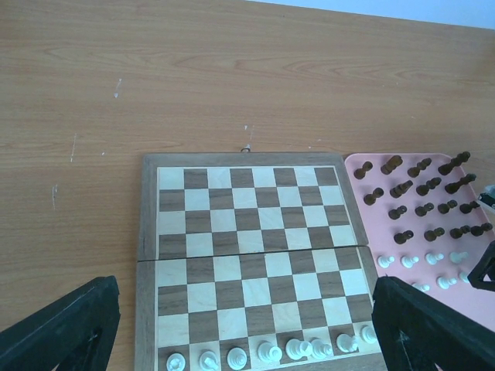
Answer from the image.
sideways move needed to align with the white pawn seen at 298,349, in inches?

It comes to 2 in right.

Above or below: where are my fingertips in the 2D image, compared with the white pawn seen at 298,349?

The fingertips appear above the white pawn seen at 298,349 in the 2D image.

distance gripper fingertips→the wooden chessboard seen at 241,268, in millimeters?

The gap is 262 mm.

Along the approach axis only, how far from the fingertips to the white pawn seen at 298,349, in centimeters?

Approximately 14 cm.

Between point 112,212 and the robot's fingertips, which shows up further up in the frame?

Point 112,212 is further up in the frame.

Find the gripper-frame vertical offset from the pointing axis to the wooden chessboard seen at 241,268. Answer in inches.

The gripper should go 6 in down.

